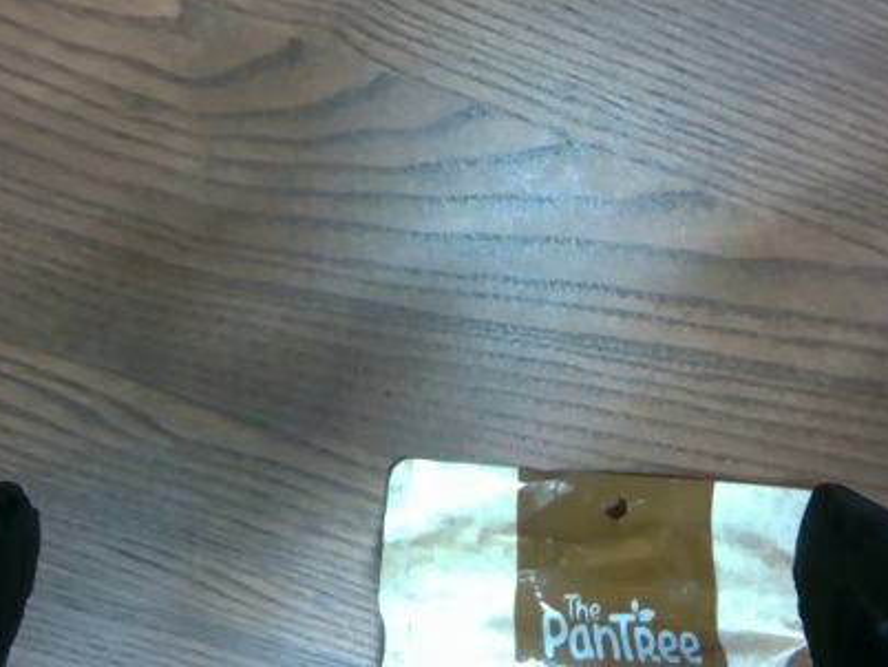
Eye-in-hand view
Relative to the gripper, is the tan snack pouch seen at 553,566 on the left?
No.
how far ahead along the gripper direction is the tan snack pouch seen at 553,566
0.111 metres along the approach axis.
